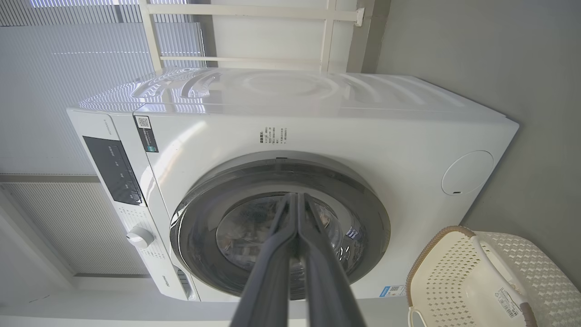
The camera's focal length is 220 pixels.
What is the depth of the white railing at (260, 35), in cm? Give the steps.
True size ≈ 72.3 cm
Opposite edges: (145, 35), (331, 35)
Size in pixels = 331 - 145 = 186 px
Distance from the camera = focal length · true size / size in pixels = 220 · 72.3 / 186 = 85.5 cm
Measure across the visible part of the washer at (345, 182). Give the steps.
True size ≈ 73.5 cm
Opposite edges: (104, 186), (485, 180)
Size in pixels = √((485 - 104)² + (186 - 180)²) = 381 px
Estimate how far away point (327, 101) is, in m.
0.386
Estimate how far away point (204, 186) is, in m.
0.363
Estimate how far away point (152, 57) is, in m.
0.839
